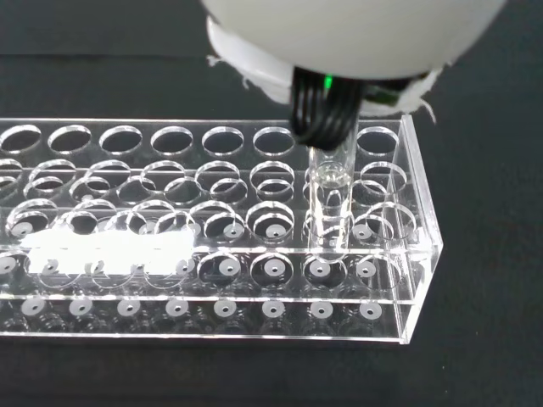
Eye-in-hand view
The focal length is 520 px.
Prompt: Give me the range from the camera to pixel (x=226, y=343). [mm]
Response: 251 millimetres

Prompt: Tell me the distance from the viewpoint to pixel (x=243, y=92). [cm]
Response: 39.3 centimetres

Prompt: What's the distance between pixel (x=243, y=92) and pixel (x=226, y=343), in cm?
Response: 20.8 centimetres

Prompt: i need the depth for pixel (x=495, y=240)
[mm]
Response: 293 millimetres

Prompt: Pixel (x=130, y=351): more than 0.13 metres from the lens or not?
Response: Yes

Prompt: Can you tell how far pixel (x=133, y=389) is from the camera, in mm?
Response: 237 millimetres

